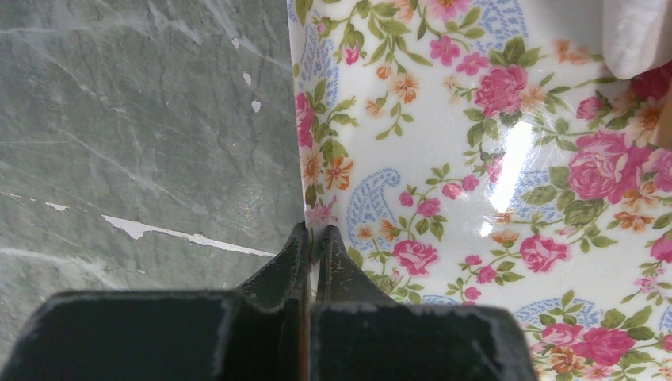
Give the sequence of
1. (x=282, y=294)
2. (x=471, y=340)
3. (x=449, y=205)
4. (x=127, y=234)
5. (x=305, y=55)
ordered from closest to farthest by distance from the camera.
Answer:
1. (x=471, y=340)
2. (x=282, y=294)
3. (x=305, y=55)
4. (x=449, y=205)
5. (x=127, y=234)

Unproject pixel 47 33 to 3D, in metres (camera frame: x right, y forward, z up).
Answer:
(-0.114, 0.134, 0.063)

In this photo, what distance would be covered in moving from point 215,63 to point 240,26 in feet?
0.057

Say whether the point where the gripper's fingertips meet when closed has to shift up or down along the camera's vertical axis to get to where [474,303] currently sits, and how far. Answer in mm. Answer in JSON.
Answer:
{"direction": "down", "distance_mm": 35}

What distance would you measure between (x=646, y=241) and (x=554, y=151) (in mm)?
59

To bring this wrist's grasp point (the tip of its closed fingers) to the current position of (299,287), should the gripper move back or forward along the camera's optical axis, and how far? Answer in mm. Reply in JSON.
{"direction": "back", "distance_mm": 67}

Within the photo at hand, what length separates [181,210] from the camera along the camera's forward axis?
16.0 centimetres

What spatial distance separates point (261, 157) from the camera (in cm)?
14.6

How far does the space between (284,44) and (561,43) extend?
97mm

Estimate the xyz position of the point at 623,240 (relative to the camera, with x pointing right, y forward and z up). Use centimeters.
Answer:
(12.0, 14.1, -2.0)

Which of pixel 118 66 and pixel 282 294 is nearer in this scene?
pixel 282 294

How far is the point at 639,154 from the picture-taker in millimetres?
127

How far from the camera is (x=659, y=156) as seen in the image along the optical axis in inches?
5.00

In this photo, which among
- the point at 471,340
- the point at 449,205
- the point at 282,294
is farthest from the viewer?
the point at 449,205

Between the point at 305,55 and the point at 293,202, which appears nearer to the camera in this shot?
the point at 305,55

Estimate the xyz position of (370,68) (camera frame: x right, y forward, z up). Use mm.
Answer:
(13, 125, 45)

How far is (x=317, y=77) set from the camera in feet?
0.414

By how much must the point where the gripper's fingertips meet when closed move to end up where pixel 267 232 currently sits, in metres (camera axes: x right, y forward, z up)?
(-0.026, 0.011, -0.001)

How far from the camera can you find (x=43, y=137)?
153 mm

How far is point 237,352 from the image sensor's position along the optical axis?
1.45 inches

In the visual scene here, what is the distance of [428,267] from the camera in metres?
0.155

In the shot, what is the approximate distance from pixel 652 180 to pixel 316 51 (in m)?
0.137

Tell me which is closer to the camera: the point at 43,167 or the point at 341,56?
the point at 341,56

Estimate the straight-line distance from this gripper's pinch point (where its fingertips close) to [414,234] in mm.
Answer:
41

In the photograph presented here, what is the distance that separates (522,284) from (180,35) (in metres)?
0.178

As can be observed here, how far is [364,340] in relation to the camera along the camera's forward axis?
0.103 feet

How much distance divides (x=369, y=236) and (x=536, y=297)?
8.2cm
